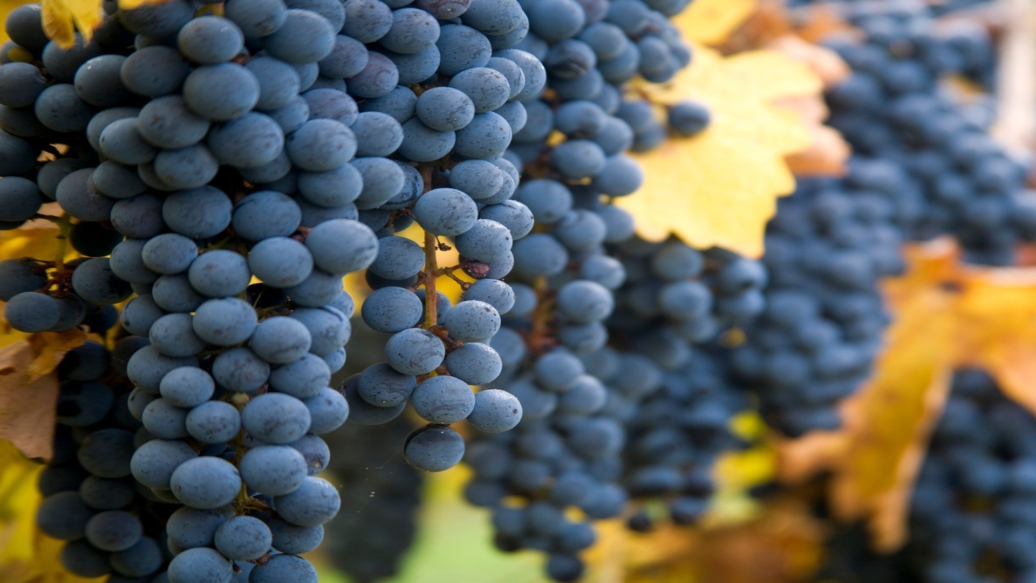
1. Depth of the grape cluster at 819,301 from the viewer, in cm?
About 41.1 cm.
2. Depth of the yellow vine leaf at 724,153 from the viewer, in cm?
About 33.9 cm.
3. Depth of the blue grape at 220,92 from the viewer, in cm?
About 22.2 cm.
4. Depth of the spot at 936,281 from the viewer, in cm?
About 44.9 cm.
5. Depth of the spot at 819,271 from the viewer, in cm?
About 40.7 cm.
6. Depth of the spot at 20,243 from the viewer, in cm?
About 29.4 cm.
